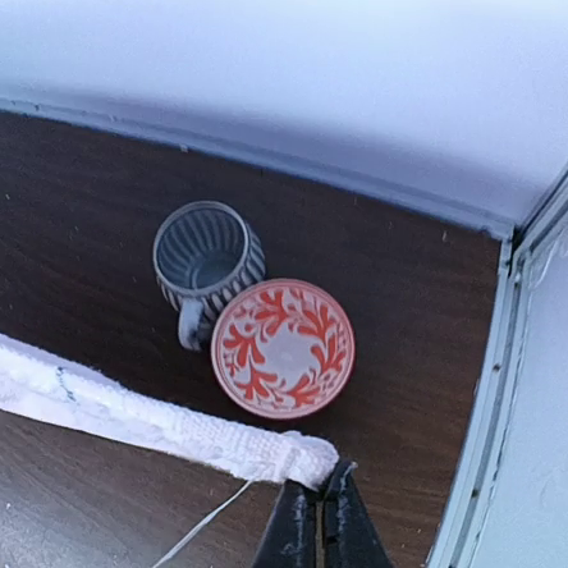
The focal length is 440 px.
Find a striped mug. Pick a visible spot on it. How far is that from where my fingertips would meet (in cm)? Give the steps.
Where the fingertips would meet: at (320, 490), depth ≈ 9.2 cm
Striped mug: at (209, 257), depth ≈ 40.5 cm
Ahead = object depth - fingertip depth = 40.5 - 9.2 = 31.3 cm
Right of the fingertips ≈ -10.1 cm
Down from the fingertips ≈ -5.5 cm
Distance = sqrt(ahead^2 + right^2 + down^2) = sqrt(31.3^2 + (-10.1)^2 + (-5.5)^2) = 33.3 cm
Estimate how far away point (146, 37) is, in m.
0.399
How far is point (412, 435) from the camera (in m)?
0.358
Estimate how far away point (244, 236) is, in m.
0.363
